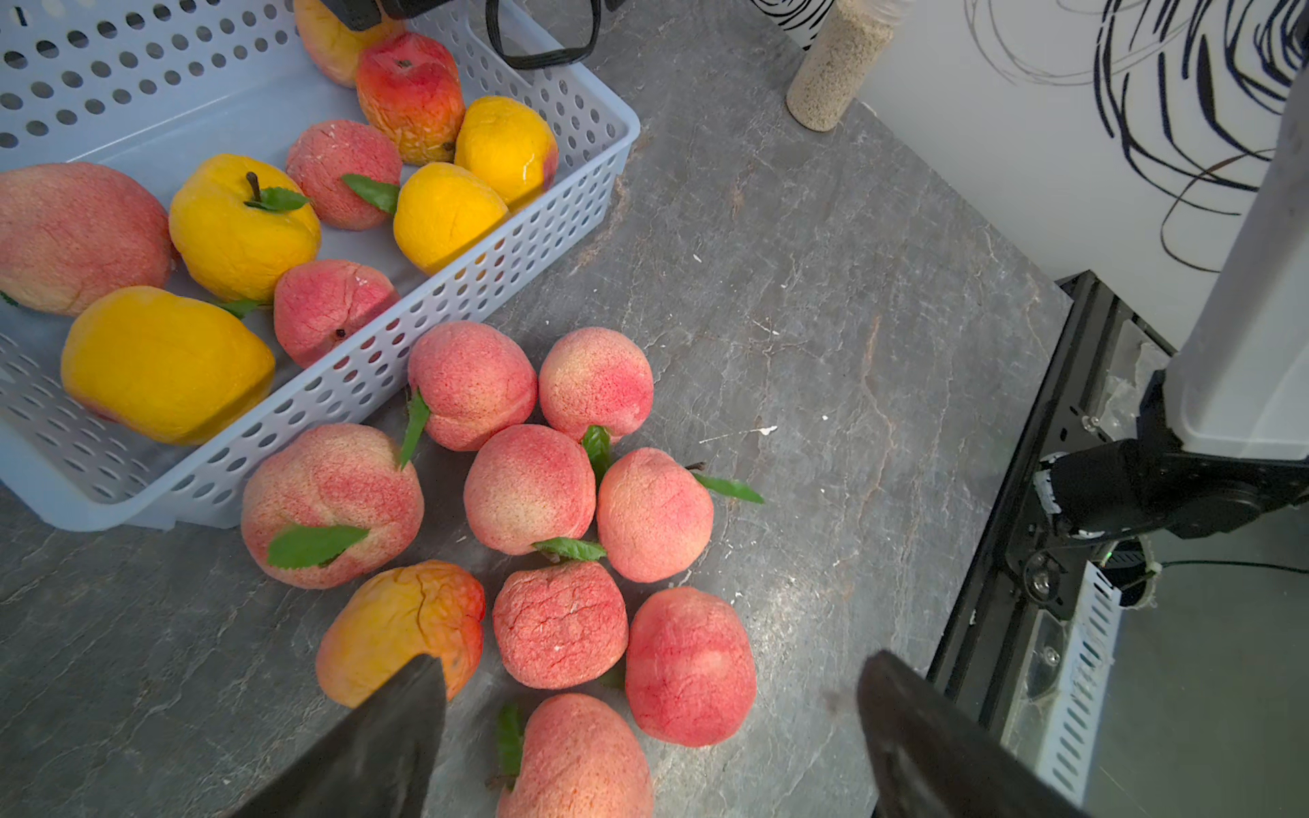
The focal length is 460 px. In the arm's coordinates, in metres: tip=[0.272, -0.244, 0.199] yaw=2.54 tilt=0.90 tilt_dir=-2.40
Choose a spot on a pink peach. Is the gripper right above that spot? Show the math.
Pink peach: at (470, 370)
Spot straight below the gripper: (568, 642)
Offset right in the picture ~ -0.062 m
Offset up in the picture ~ 0.122 m
Picture right, in the arm's axes = (cos(yaw), sin(yaw)) = (cos(2.54), sin(2.54)) = (-0.824, 0.566)
Picture up, in the arm's axes = (-sin(yaw), cos(yaw)) = (-0.566, -0.824)
Move = offset right * picture right + offset up * picture up = -0.062 * (-0.824, 0.566) + 0.122 * (-0.566, -0.824) = (-0.018, -0.136) m
Goal = tip + move = (0.272, -0.244) + (-0.018, -0.136) = (0.254, -0.380) m
Distance to move = sqrt((-0.018)**2 + (-0.136)**2) = 0.137 m
Lined up (within 0.02 m)? 0.137 >= 0.02, so no
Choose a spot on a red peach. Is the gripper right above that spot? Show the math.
Red peach: at (693, 683)
Spot straight below the gripper: (568, 642)
Offset right in the picture ~ 0.060 m
Offset up in the picture ~ -0.016 m
Picture right, in the arm's axes = (cos(yaw), sin(yaw)) = (cos(2.54), sin(2.54)) = (-0.824, 0.566)
Picture up, in the arm's axes = (-sin(yaw), cos(yaw)) = (-0.566, -0.824)
Move = offset right * picture right + offset up * picture up = 0.060 * (-0.824, 0.566) + (-0.016) * (-0.566, -0.824) = (-0.040, 0.047) m
Goal = tip + move = (0.272, -0.244) + (-0.040, 0.047) = (0.232, -0.197) m
Distance to move = sqrt((-0.040)**2 + 0.047**2) = 0.062 m
Lined up (within 0.02 m)? 0.062 >= 0.02, so no
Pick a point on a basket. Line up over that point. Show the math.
Basket: at (143, 89)
Spot straight below the gripper: (568, 642)
Offset right in the picture ~ -0.281 m
Offset up in the picture ~ 0.295 m
Picture right, in the arm's axes = (cos(yaw), sin(yaw)) = (cos(2.54), sin(2.54)) = (-0.824, 0.566)
Picture up, in the arm's axes = (-sin(yaw), cos(yaw)) = (-0.566, -0.824)
Move = offset right * picture right + offset up * picture up = -0.281 * (-0.824, 0.566) + 0.295 * (-0.566, -0.824) = (0.065, -0.402) m
Goal = tip + move = (0.272, -0.244) + (0.065, -0.402) = (0.337, -0.646) m
Distance to move = sqrt(0.065**2 + (-0.402)**2) = 0.407 m
Lined up before moving (within 0.02 m)? 0.407 >= 0.02, so no
